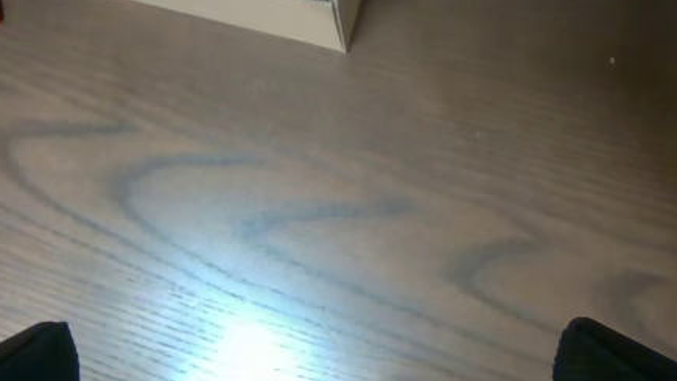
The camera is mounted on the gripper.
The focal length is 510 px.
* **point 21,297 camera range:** 0.34 m.
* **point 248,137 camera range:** 0.33 m.
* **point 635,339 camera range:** 0.32 m.
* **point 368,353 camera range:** 0.33 m.
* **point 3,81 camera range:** 0.34 m.
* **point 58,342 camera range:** 0.09 m.
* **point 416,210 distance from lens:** 0.33 m.
